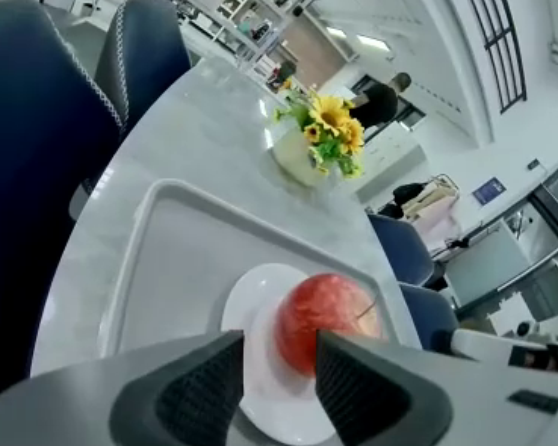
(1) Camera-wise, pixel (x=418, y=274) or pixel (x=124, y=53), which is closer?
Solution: pixel (x=124, y=53)
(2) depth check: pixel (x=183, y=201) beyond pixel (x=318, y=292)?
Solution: yes
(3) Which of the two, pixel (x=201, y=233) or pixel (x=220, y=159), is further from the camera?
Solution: pixel (x=220, y=159)
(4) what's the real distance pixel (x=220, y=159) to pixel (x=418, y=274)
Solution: 862 millimetres
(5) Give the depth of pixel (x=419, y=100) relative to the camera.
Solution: 3991 millimetres
